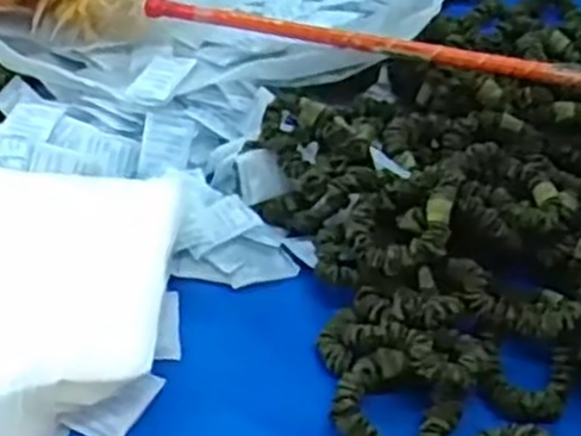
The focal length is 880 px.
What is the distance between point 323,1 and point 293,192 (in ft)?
0.67

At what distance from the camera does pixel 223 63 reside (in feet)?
1.99

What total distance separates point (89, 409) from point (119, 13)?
11.70 inches

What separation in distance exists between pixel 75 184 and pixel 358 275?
0.18 metres

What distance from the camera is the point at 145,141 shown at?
58.6 centimetres

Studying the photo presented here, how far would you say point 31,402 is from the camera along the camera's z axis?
404mm

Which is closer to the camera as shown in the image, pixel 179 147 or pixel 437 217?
pixel 437 217

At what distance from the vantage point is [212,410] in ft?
1.49

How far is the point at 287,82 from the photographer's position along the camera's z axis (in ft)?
1.95

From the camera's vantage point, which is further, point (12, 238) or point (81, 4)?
point (81, 4)

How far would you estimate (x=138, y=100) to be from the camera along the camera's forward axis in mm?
592

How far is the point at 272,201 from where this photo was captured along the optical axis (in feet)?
1.83

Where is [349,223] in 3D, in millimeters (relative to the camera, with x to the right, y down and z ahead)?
(34, 3, 515)

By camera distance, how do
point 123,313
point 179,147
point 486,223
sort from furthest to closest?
point 179,147
point 486,223
point 123,313

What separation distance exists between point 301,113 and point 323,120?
0.01 m

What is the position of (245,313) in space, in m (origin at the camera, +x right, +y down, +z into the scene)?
(-0.026, 0.055, 0.505)

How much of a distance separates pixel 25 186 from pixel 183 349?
0.465 ft

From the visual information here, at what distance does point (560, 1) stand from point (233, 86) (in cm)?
32.0

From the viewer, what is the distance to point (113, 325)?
1.464ft

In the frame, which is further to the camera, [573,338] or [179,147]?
[179,147]

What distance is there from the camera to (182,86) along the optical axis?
0.60m

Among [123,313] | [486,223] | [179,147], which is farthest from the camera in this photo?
[179,147]

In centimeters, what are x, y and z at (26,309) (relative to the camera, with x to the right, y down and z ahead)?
(-13.7, 4.7, 45.2)
